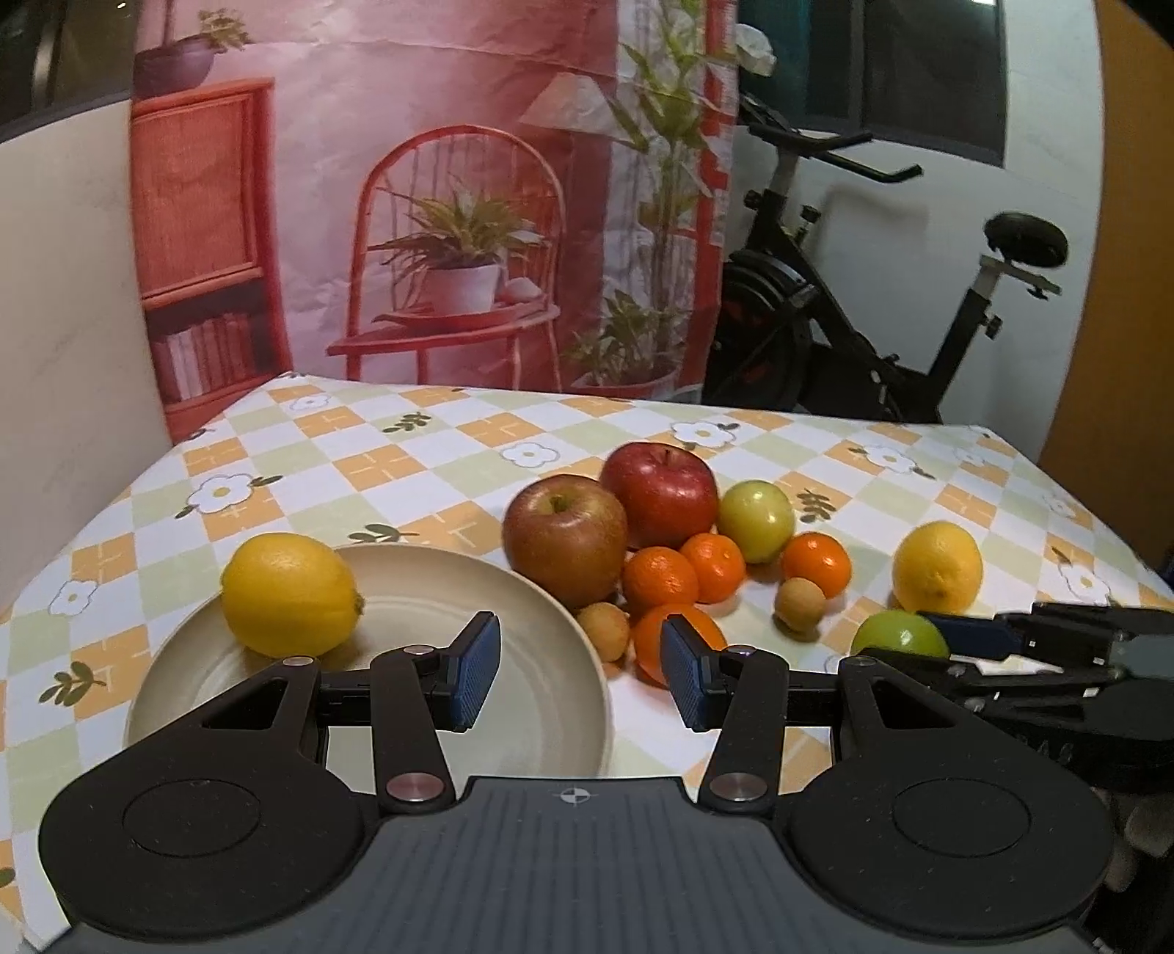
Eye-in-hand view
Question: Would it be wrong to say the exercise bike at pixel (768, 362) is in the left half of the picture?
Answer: yes

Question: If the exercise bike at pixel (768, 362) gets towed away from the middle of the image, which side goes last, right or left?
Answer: left

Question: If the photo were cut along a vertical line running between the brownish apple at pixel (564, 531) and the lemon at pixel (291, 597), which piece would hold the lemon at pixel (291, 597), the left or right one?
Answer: left

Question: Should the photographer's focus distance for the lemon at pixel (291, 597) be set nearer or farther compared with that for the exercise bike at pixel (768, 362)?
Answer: nearer

